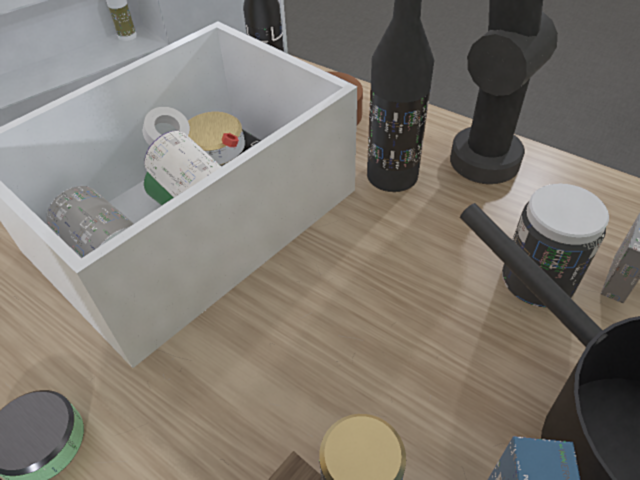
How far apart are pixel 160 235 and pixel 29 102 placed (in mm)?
1577

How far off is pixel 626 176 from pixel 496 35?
1.036 feet

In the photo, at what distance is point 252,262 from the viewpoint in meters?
0.676

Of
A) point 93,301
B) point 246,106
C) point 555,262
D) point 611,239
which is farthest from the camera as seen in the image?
point 246,106

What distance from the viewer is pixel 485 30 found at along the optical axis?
9.139 feet

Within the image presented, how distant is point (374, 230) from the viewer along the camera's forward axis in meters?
0.729

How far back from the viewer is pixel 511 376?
581 millimetres

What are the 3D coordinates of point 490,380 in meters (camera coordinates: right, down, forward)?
(0.182, 0.150, 0.579)

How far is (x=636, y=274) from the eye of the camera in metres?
0.601

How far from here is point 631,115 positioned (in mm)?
2273

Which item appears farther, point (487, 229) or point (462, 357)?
point (462, 357)

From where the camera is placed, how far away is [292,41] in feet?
9.099

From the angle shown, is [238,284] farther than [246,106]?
No

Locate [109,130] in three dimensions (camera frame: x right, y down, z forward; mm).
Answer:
(-279, -145, 720)

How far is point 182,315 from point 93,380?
4.56 inches

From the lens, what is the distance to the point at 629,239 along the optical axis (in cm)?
60.6

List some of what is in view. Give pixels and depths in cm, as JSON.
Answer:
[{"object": "jar", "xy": [558, 237], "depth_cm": 55.3}]

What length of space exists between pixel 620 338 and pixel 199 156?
484 millimetres
